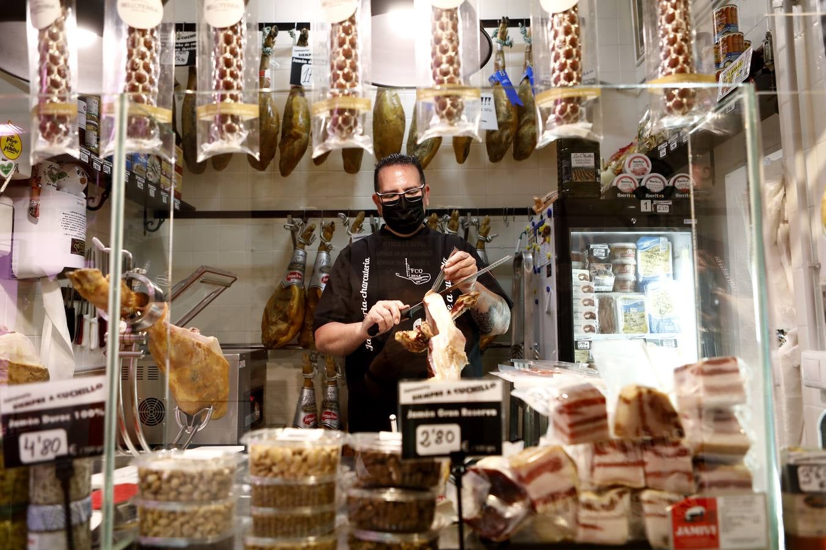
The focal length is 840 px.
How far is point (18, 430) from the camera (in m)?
1.049
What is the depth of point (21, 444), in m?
1.049
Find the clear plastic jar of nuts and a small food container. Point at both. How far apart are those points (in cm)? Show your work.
Clear plastic jar of nuts: pixel (185, 476), depth ≈ 107.3 cm
Small food container: pixel (293, 453), depth ≈ 109.4 cm
Gap across the image ≈ 13.8 cm
Depth gap = 109.4 - 107.3 = 2.1 cm
Total distance = √(gap across the image² + depth gap²) = √(13.8² + 2.1²) = 14.0 cm
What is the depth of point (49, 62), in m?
1.233
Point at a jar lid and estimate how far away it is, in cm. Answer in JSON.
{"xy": [185, 461], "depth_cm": 109.6}
